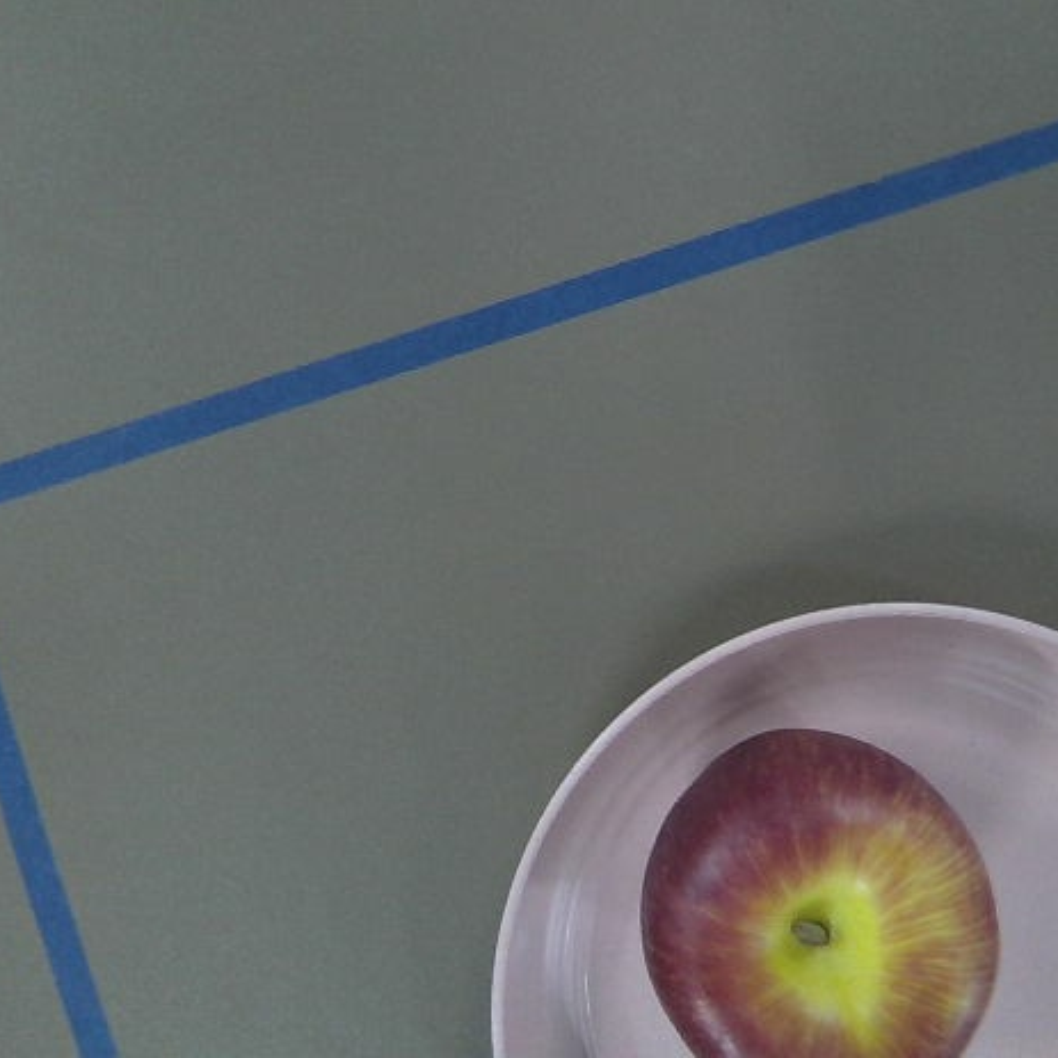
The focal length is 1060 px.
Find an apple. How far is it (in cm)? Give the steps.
Pixel: (816, 896)
Edge pixels: (643, 893), (990, 893)
Size in the image = 990 - 643 = 347 px
True size ≈ 7.1 cm
Distance = focal length × true size / size in the image = 1060 × 7.1 / 347 = 21.7 cm
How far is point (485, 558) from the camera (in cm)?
28.4
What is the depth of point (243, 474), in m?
0.286
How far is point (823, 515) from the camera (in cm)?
28.1
